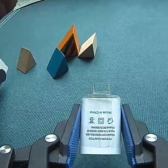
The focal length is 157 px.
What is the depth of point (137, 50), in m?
0.24
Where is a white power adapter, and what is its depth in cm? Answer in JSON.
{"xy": [101, 125], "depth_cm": 10.3}
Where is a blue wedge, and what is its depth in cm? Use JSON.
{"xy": [57, 64], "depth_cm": 21.8}
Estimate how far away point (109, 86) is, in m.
0.20
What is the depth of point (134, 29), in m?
0.29
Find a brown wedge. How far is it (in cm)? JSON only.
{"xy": [25, 60], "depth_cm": 23.5}
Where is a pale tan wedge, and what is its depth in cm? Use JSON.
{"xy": [88, 47], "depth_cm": 23.0}
